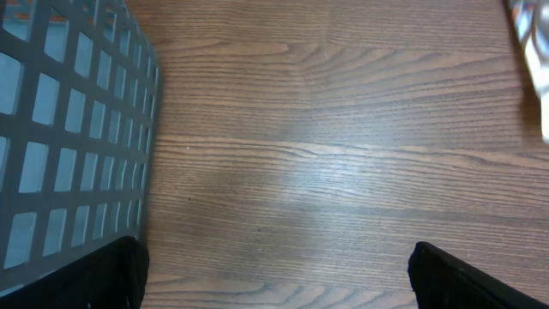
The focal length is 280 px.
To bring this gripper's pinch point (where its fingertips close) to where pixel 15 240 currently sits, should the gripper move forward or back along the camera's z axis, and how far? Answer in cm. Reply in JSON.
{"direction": "forward", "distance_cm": 4.0}

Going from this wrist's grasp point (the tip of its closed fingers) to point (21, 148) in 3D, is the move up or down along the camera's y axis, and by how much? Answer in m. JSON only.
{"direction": "up", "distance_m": 0.037}

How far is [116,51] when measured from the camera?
0.213 metres

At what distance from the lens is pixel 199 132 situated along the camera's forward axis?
33.8 centimetres

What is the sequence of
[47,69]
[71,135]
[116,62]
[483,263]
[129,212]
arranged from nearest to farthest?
[47,69], [71,135], [116,62], [129,212], [483,263]

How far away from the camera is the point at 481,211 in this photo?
0.321 meters

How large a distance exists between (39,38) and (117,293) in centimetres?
13.4

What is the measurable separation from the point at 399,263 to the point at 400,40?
27.0 centimetres

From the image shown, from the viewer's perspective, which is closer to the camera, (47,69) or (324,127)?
(47,69)

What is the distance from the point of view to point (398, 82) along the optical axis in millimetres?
340

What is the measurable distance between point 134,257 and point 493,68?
425 mm

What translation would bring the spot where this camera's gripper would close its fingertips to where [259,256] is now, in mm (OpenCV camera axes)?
(-18, 82, 226)

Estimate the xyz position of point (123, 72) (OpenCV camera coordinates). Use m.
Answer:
(-0.126, -0.069, 0.228)

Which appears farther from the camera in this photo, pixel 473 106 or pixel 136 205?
pixel 473 106

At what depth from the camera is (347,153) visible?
332 millimetres

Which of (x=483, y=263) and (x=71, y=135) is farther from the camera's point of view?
(x=483, y=263)

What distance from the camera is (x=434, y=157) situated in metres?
0.329

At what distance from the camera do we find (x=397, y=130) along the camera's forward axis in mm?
334

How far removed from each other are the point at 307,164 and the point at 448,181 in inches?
6.56

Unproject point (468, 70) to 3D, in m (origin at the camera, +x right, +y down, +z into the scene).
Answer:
(0.238, -0.105, 0.340)

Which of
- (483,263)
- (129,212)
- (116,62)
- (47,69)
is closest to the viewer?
(47,69)

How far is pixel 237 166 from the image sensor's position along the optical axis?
333mm

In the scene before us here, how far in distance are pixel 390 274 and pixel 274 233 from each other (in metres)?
0.140

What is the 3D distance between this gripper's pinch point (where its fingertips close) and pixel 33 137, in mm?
137

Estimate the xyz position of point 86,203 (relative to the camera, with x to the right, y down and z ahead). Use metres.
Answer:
(-0.132, 0.033, 0.192)

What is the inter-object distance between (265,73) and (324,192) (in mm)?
162

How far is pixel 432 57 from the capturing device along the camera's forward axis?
0.343 m
